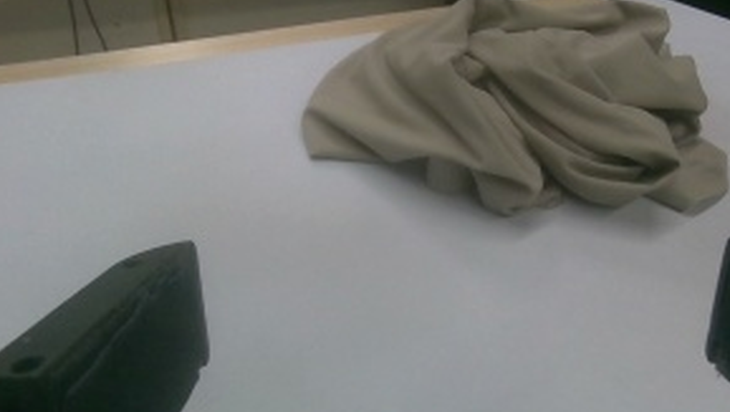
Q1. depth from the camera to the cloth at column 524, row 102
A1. 28.8 cm

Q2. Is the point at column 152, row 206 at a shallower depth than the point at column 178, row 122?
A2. yes

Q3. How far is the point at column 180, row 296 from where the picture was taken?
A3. 8.7 cm

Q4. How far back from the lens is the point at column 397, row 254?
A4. 25.0 cm

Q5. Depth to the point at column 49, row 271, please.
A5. 23.5 cm

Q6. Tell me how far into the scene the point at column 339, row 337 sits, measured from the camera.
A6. 20.9 cm

